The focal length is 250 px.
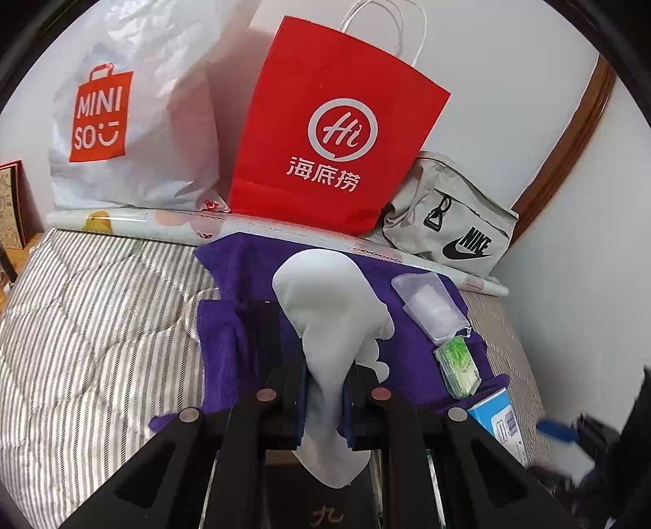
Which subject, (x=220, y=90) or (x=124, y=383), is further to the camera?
(x=220, y=90)

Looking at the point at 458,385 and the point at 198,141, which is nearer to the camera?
the point at 198,141

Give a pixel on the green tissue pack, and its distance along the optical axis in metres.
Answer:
[457, 361], 0.264 metres

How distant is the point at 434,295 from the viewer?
32.2 cm

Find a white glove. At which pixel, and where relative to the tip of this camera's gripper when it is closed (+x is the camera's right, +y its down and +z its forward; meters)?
(332, 321), offset (0.004, -0.020, -0.034)

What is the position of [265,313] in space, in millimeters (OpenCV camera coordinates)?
(-55, 31, 240)

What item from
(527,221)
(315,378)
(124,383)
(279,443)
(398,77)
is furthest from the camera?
(527,221)

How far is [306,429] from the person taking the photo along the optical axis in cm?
8.5

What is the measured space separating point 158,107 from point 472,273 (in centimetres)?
55.6

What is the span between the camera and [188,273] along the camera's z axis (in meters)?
0.240

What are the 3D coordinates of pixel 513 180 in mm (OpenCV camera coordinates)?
(507, -269, 478)

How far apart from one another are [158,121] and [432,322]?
375 millimetres

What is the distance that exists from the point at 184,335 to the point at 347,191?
0.267 m

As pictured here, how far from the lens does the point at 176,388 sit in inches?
6.54

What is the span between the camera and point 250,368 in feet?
0.615

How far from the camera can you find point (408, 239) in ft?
1.293

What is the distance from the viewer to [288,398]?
76mm

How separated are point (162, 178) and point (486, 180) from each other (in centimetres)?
64.2

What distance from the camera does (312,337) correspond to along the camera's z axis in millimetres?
93

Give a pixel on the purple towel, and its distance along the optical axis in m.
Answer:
(243, 309), 0.204 m
